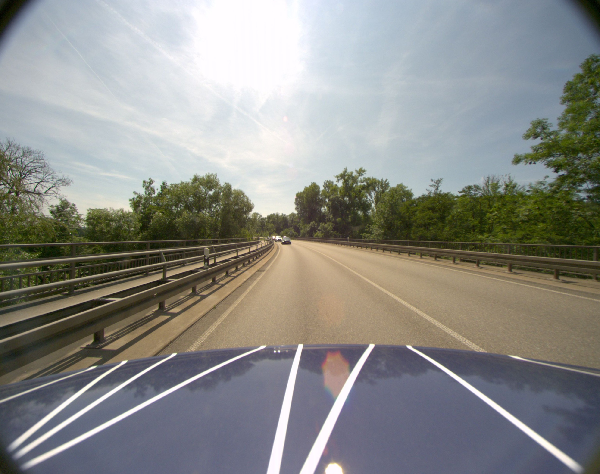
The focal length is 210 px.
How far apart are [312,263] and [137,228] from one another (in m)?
33.9

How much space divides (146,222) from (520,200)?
161 feet

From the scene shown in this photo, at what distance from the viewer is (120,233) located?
30164mm

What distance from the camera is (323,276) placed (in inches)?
344

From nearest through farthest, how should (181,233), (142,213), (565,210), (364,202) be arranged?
(565,210)
(181,233)
(142,213)
(364,202)

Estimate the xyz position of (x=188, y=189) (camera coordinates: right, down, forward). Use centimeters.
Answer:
(-1930, -853, 3610)

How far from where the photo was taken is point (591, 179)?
39.5 feet

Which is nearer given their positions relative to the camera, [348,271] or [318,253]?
[348,271]

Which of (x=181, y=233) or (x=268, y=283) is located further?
(x=181, y=233)

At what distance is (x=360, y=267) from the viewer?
1064 centimetres

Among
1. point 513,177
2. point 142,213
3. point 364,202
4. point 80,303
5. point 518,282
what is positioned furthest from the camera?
point 364,202

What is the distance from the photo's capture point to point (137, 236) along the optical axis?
32664 millimetres

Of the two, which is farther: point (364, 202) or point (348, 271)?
point (364, 202)

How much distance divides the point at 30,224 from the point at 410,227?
50536mm

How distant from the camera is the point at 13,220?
852 centimetres

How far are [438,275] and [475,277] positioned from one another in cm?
112

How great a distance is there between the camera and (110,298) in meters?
5.27

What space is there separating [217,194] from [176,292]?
33779 mm

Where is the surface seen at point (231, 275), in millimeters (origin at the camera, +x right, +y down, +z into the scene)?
(-2875, 1517, 8737)

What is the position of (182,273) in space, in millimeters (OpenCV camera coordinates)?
(-4861, 1414, 8636)

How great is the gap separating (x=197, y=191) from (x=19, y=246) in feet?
93.0

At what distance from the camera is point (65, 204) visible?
3786cm

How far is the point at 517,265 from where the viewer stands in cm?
696
